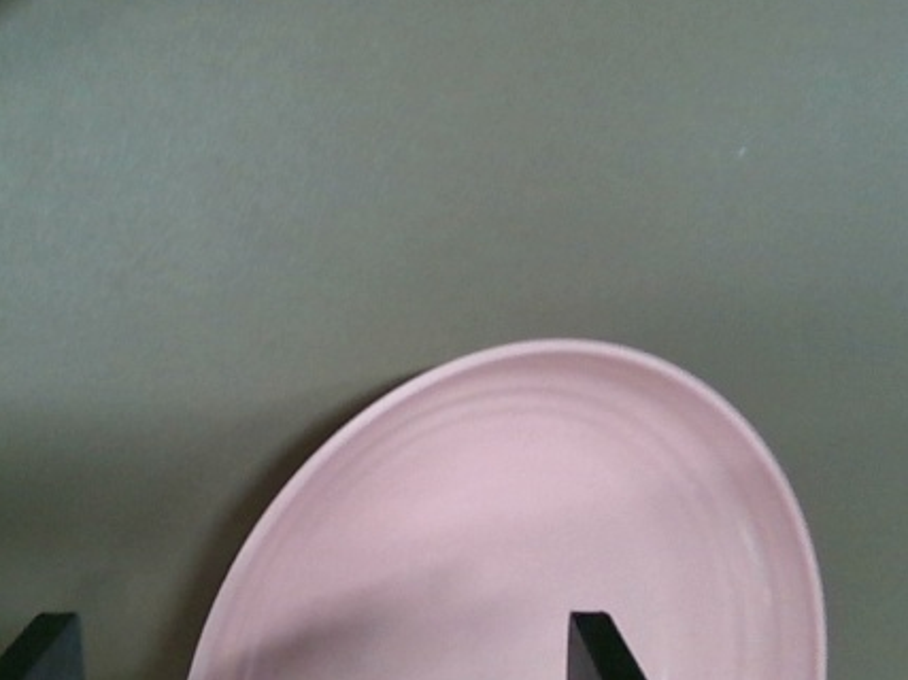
Q1. Give me the side offset to the pink plate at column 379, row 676, measured from the fingertips. I need it in centimetres.
A1. Something like 1.0 cm to the right.

Q2. Checking: how far is the pink plate from my camera right now, in centimetres?
A2. Around 22.2 cm.

Q3. As seen by the hand camera, should the hand move up or down to line up on the pink plate?
A3. Down, toward the pink plate.

